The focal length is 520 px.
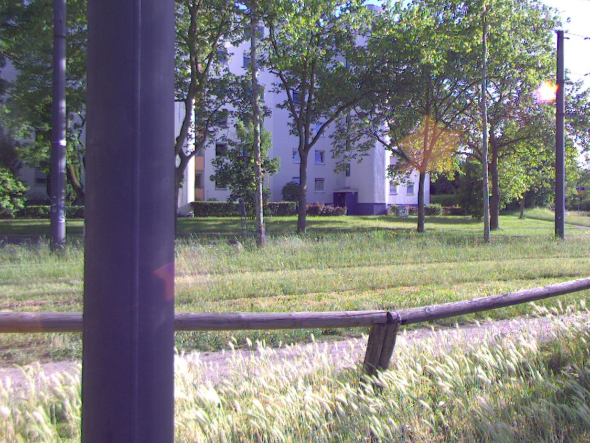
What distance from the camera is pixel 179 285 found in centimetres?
814

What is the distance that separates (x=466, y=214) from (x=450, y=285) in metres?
41.7

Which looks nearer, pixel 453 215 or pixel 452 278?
pixel 452 278

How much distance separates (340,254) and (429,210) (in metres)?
43.6

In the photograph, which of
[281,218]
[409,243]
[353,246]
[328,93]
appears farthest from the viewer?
[281,218]

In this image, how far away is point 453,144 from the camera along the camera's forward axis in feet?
113

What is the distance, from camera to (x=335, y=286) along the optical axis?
8648 millimetres

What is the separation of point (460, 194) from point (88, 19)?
4891 cm

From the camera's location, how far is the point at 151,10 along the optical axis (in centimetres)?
193

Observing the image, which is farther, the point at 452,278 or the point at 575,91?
the point at 575,91

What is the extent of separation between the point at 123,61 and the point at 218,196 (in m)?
46.0

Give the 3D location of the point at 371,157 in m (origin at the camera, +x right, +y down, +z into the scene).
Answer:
(7.65, -6.16, 51.01)

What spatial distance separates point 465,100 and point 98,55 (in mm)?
33489

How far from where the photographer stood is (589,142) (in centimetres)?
3077

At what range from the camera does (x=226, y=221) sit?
3210 cm

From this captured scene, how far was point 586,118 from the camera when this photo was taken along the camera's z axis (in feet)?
97.3

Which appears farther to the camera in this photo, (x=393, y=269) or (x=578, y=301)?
(x=393, y=269)

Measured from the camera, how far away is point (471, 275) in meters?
9.67

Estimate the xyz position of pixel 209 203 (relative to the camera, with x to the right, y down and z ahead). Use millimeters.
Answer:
(-6717, -1370, 41660)

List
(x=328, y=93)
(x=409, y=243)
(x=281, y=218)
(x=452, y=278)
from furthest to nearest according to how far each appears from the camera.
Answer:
(x=281, y=218) > (x=328, y=93) > (x=409, y=243) > (x=452, y=278)

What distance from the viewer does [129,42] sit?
187 cm

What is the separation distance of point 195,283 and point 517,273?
249 inches

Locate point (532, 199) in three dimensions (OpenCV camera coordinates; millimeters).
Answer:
(30977, -2735, 65156)
